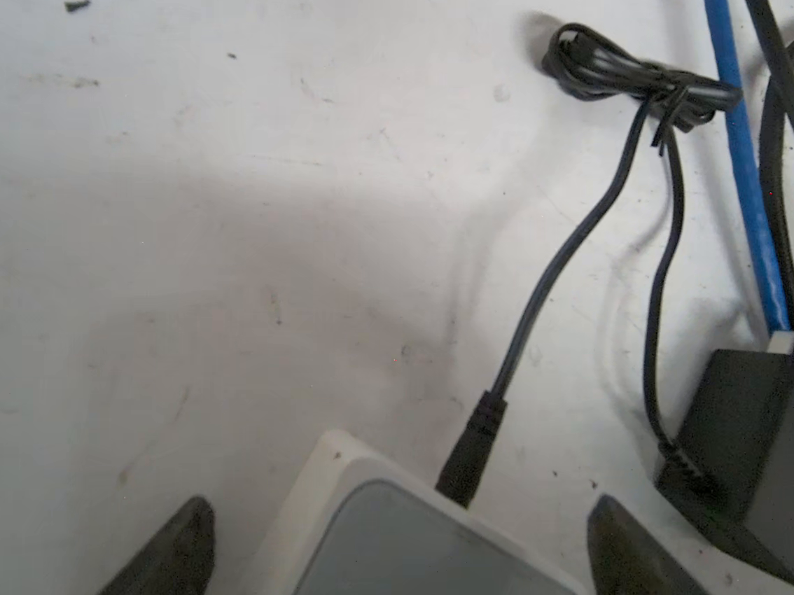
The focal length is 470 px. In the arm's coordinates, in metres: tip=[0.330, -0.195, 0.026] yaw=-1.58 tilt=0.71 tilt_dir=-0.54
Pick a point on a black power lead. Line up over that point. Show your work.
Black power lead: at (596, 71)
Spot straight below the gripper: (366, 492)
Error right in the image ≈ 0.065 m
Error up in the image ≈ 0.104 m
Image right, in the arm's axes = (cos(yaw), sin(yaw)) = (cos(-1.58), sin(-1.58)) = (-0.009, -1.000)
Image up, in the arm's axes = (-sin(yaw), cos(yaw)) = (1.000, -0.009)
Move = error right · image right + error up · image up = 0.065 · (-0.009, -1.000) + 0.104 · (1.000, -0.009) = (0.103, -0.066) m
Goal = tip + move = (0.330, -0.195) + (0.103, -0.066) = (0.433, -0.261) m
Length of the move = √(0.103² + (-0.066)²) = 0.122 m
Lined up to begin with (within 0.02 m)? 0.122 ≥ 0.02, so no
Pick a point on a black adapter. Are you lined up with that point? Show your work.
Black adapter: at (764, 438)
Spot straight below the gripper: (366, 492)
Error right in the image ≈ 0.104 m
Error up in the image ≈ 0.007 m
Image right, in the arm's axes = (cos(yaw), sin(yaw)) = (cos(-1.58), sin(-1.58)) = (-0.009, -1.000)
Image up, in the arm's axes = (-sin(yaw), cos(yaw)) = (1.000, -0.009)
Move = error right · image right + error up · image up = 0.104 · (-0.009, -1.000) + 0.007 · (1.000, -0.009) = (0.006, -0.104) m
Goal = tip + move = (0.330, -0.195) + (0.006, -0.104) = (0.336, -0.299) m
Length of the move = √(0.006² + (-0.104)²) = 0.104 m
Lined up (within 0.02 m)? 0.104 ≥ 0.02, so no
